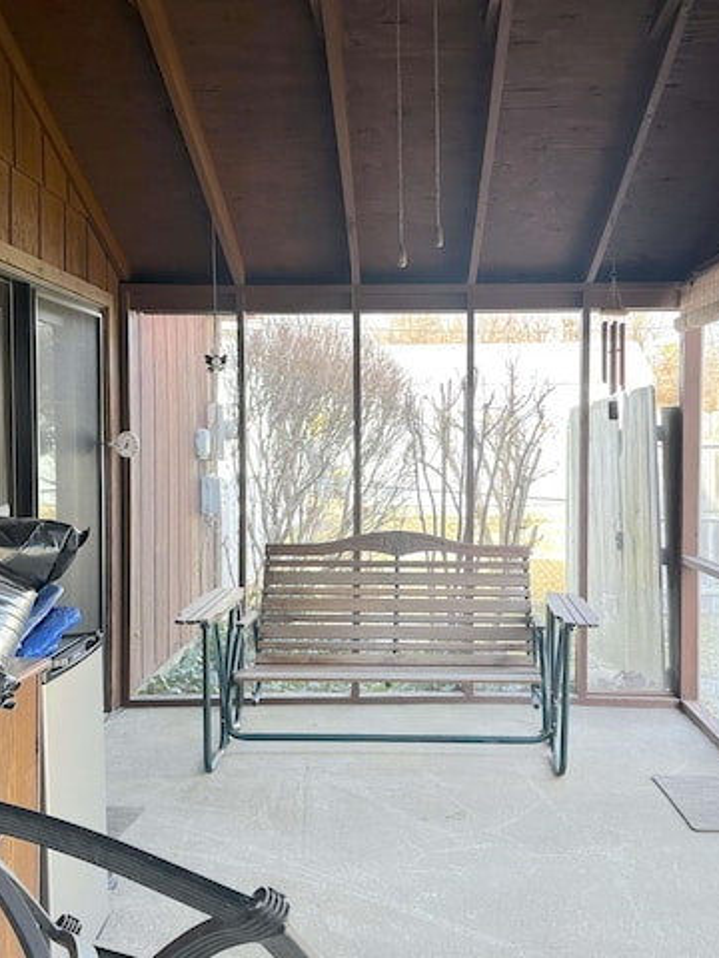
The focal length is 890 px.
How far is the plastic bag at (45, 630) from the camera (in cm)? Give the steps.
Opposite edges: (75, 607), (25, 658)
Physical size ≈ 16.8 cm
Size in the image = √((75 − 25)² + (658 − 607)²) = 71 px
Distance = focal length × physical size / size in the image = 890 × 16.8 / 71 = 210.6 cm
